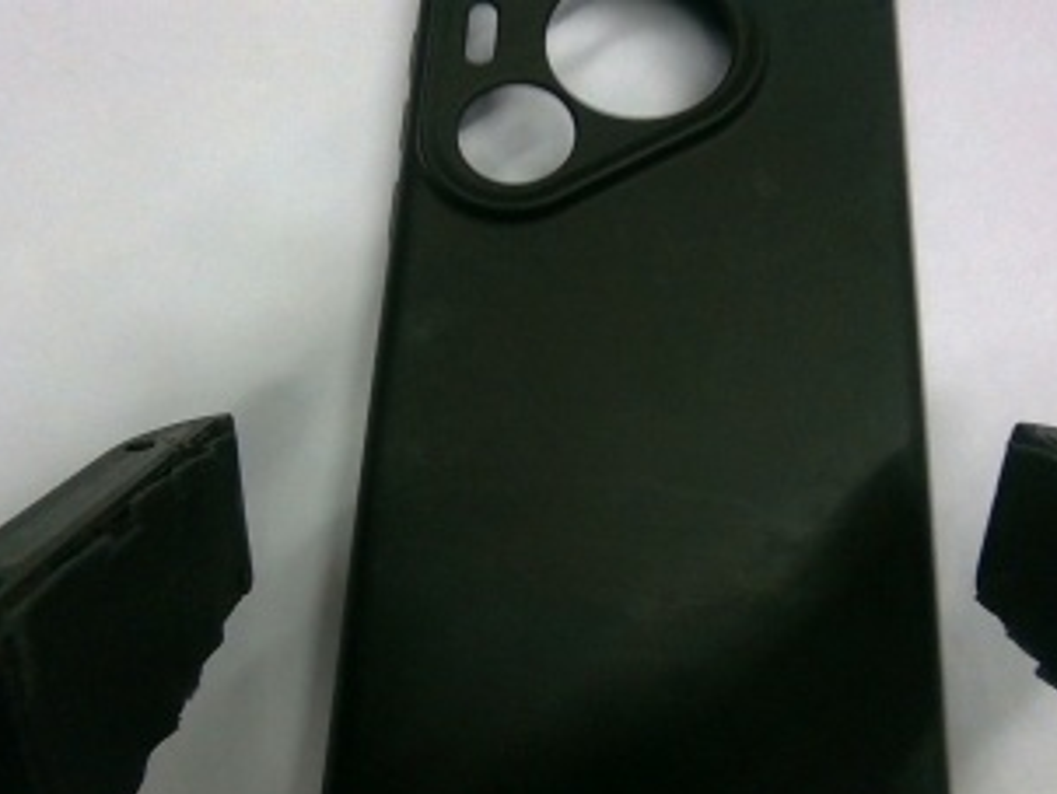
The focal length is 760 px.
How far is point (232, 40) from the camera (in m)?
0.13
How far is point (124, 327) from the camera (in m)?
0.12
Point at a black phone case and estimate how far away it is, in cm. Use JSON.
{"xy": [642, 508], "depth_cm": 9.2}
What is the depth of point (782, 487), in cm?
9.1
